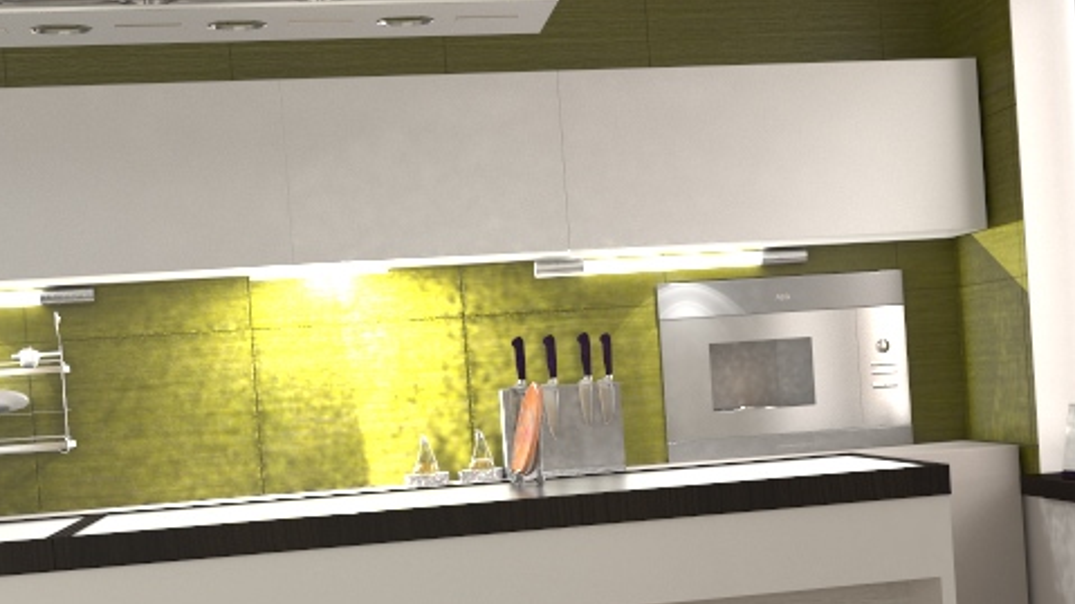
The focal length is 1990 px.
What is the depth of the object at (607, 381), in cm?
499.1
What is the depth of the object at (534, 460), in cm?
378.6
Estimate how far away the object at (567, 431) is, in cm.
500.7
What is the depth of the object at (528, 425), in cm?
378.6
